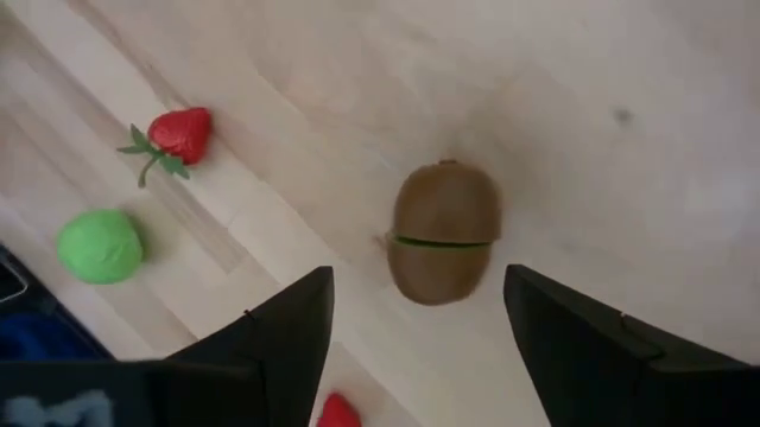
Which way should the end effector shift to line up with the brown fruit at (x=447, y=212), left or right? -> Right.
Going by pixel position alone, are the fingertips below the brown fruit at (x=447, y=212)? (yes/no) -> Yes.
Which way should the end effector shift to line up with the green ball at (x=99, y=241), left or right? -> Left.
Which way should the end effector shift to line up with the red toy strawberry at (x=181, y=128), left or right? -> Left.
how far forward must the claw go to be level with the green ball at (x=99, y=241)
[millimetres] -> 123mm.
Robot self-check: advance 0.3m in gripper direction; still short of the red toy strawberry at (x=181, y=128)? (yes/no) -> No.
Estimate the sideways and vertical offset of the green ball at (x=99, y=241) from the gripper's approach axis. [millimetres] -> 188mm to the left, then 44mm down.
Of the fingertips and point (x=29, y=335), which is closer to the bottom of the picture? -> Point (x=29, y=335).
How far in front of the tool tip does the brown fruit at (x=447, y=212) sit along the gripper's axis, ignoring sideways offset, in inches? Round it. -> 2in.
